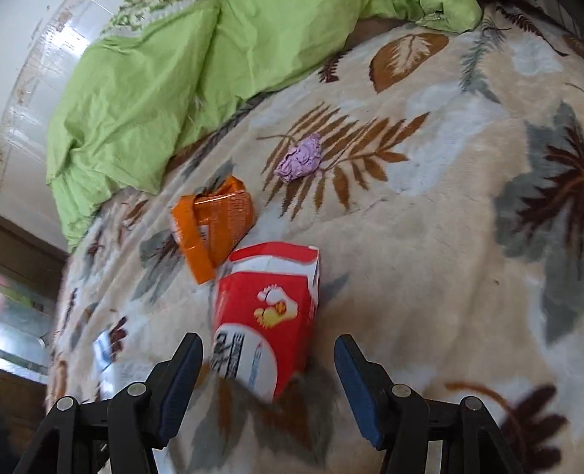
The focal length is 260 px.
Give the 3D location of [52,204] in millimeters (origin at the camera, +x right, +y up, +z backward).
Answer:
(-995, 179, -758)

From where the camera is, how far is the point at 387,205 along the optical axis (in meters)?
0.16

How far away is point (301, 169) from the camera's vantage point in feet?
0.68

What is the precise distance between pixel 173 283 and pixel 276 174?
5.62 inches

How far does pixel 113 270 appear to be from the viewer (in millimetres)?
323

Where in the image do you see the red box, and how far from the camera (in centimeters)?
(268, 311), 13.5 centimeters

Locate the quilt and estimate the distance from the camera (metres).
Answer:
[166, 72], 0.312 metres

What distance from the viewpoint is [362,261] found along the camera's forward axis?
5.82 inches

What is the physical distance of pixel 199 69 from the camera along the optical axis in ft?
1.09

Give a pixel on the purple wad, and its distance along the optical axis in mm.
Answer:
(300, 157), 206 mm

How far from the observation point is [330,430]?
4.13 inches

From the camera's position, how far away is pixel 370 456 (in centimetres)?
8.7

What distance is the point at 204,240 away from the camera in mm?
182

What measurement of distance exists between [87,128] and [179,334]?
0.43 m

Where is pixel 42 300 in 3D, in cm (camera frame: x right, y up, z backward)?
(-99.0, -22.0, -67.0)

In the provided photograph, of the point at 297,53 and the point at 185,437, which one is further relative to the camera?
the point at 297,53

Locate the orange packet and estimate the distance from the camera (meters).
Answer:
(213, 226), 0.183 meters

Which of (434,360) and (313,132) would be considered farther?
(313,132)

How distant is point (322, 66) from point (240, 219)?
280 mm

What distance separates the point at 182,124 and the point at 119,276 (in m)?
0.25
